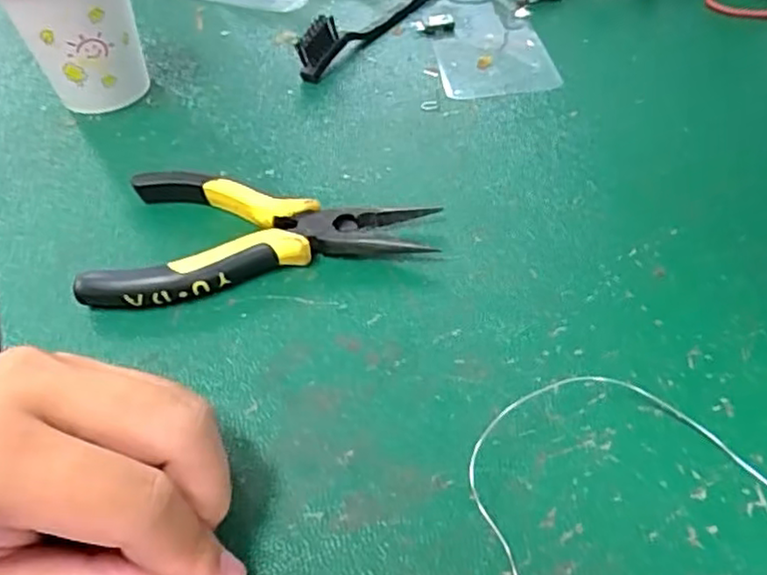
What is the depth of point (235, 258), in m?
0.300
